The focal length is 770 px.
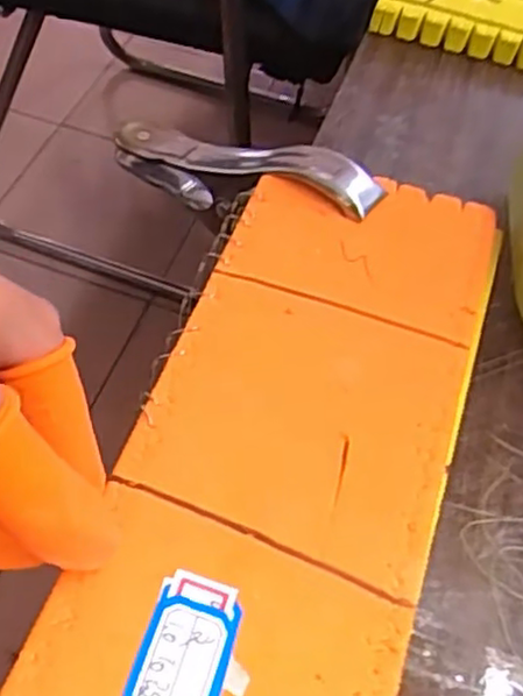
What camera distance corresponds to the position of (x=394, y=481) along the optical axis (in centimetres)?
20.6

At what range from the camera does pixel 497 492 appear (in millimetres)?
240

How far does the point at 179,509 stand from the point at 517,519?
103 mm

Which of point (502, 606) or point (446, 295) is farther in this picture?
point (446, 295)

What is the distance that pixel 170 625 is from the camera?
0.583 ft

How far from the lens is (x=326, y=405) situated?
0.218 m

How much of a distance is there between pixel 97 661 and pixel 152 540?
0.031 metres

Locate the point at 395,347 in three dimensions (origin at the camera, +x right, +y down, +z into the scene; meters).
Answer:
(0.039, 0.000, 0.234)

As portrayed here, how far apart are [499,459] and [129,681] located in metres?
0.133

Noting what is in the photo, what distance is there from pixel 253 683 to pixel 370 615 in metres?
0.032

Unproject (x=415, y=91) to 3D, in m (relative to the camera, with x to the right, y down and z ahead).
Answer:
(0.068, -0.115, 0.351)

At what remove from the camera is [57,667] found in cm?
17.0

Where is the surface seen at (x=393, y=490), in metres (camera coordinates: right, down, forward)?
(0.033, 0.037, 0.204)

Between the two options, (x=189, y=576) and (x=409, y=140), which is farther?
(x=409, y=140)

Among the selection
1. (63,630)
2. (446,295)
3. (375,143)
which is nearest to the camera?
(63,630)

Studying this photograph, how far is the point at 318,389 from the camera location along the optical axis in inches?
8.70

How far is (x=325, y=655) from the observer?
178 millimetres

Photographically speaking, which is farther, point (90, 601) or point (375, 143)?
point (375, 143)

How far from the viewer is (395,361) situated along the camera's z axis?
230 mm

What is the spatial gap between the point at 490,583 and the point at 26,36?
90.0cm

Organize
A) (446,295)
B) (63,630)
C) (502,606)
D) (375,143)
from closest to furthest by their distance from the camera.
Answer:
(63,630) < (502,606) < (446,295) < (375,143)

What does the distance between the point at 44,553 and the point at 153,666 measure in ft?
0.115

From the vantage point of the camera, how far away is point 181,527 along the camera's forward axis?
0.192m
